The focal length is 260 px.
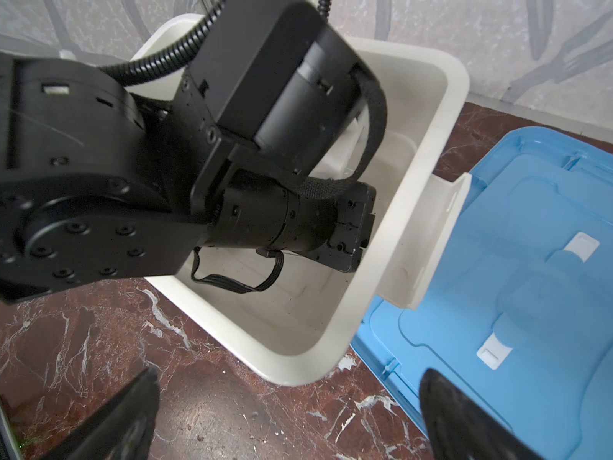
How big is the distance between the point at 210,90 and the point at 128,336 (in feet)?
1.205

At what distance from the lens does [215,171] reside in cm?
10.3

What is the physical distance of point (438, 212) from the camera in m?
0.181

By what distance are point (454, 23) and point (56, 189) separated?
0.466 metres

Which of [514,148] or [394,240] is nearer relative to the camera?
[394,240]

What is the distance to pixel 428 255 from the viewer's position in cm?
16.7

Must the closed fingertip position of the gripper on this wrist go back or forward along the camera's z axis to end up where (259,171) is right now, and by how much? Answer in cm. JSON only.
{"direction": "forward", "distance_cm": 2.1}

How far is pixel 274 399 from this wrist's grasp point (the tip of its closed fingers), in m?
0.228

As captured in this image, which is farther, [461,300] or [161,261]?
[461,300]

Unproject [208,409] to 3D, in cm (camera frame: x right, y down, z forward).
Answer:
(-11.4, 19.4, 28.8)

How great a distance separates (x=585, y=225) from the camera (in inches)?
11.68

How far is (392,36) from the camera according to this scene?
0.419m

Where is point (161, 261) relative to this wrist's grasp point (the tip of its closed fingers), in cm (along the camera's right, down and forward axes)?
(-5.1, -3.9, 0.9)

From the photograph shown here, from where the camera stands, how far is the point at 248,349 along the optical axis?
14.0 cm

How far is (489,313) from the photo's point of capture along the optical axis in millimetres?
278

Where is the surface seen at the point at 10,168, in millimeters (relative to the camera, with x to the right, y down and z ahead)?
(-83, -16, 66)

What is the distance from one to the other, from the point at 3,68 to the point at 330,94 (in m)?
0.121

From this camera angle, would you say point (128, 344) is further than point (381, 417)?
Yes

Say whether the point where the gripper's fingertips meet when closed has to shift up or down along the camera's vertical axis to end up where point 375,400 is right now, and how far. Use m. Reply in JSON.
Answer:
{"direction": "down", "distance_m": 0.111}

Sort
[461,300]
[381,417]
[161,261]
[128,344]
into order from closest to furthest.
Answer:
[161,261], [381,417], [461,300], [128,344]

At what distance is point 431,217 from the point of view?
0.180m

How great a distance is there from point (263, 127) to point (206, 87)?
2.8cm

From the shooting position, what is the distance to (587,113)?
14.13 inches

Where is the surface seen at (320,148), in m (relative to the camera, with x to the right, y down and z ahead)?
(0.006, -0.034, 0.117)

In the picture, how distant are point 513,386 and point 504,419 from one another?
28 millimetres

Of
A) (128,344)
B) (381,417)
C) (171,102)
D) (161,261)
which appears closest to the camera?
(161,261)

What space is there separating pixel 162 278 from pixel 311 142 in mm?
128
